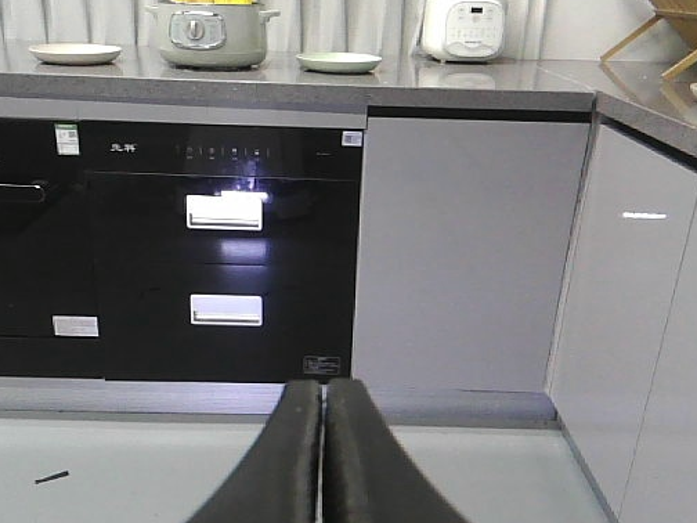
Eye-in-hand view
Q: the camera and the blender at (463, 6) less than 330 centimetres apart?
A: yes
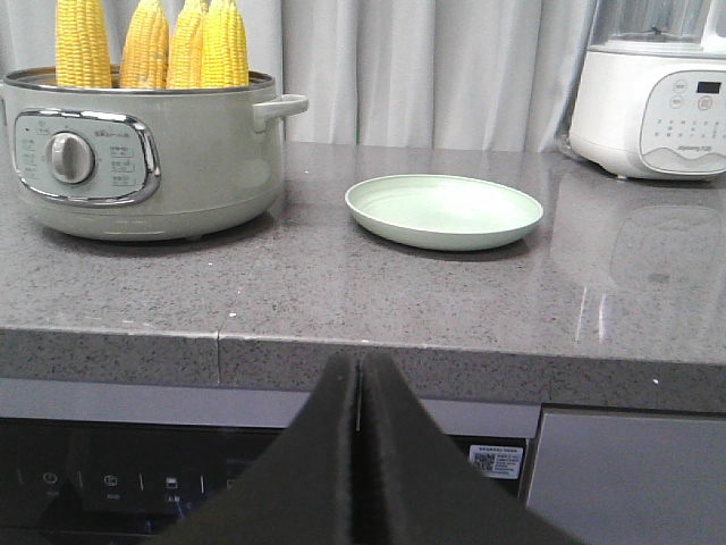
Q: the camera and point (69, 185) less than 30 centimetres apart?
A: no
